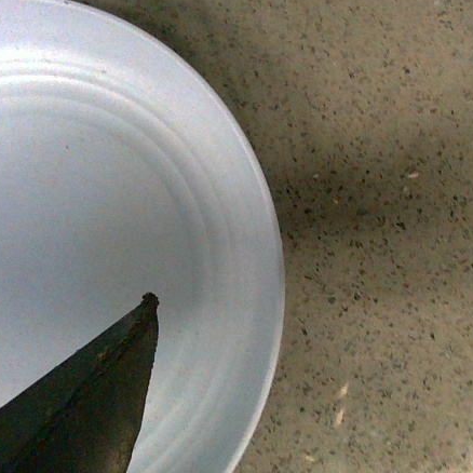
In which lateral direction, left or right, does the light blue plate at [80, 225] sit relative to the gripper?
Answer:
left
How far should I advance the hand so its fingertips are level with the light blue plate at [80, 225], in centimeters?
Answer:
6.6
